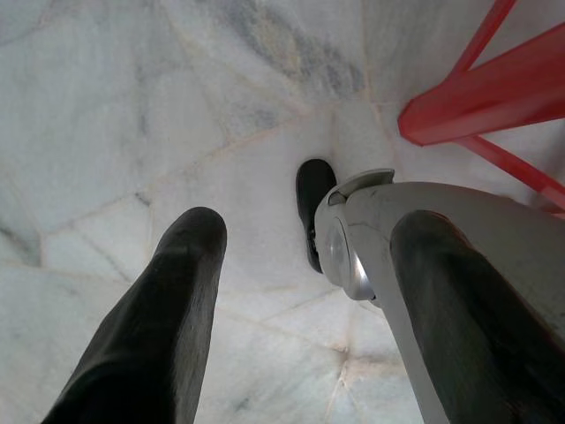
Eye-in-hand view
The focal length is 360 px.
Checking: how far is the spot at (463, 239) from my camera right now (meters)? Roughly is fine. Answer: Its depth is about 0.08 meters.
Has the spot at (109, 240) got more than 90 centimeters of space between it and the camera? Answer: No
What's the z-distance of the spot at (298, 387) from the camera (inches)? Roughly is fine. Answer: Somewhere near 26 inches.
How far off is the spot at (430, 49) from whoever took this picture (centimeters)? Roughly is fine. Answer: 58 centimeters or so.
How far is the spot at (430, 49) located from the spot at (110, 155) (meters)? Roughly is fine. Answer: I get 0.56 meters.
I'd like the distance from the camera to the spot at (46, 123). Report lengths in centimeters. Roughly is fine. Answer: Roughly 59 centimeters from the viewpoint.
